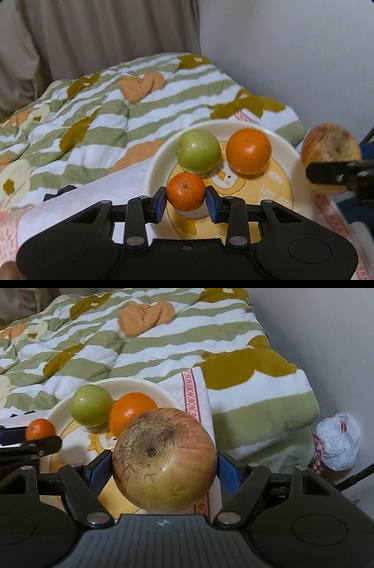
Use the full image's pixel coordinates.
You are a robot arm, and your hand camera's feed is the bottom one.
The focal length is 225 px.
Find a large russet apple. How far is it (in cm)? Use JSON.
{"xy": [165, 459], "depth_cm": 11.0}
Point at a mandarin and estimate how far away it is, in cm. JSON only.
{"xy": [40, 428], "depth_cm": 21.0}
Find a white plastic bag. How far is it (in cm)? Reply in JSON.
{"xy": [339, 440], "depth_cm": 44.7}
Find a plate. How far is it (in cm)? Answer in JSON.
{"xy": [60, 411], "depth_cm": 28.6}
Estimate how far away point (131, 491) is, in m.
0.11
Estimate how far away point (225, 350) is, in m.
0.62
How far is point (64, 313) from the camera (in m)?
0.99
